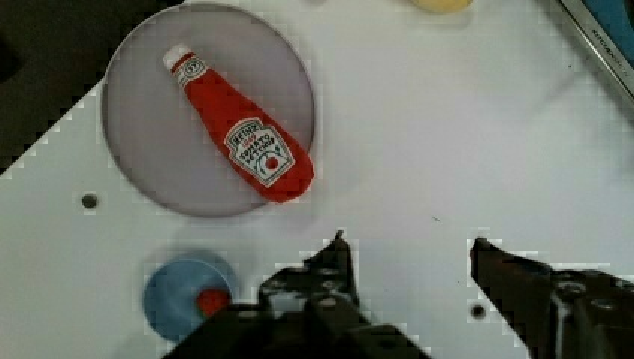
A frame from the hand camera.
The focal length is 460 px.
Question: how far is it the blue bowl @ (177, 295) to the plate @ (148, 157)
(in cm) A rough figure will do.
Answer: 16

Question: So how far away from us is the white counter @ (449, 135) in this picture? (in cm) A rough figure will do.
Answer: 56

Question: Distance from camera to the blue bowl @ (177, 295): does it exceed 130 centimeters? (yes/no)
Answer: no

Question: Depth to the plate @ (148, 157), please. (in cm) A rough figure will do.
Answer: 53

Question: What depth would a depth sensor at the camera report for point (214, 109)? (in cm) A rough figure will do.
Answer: 47

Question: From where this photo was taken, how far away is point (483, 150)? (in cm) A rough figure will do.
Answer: 56

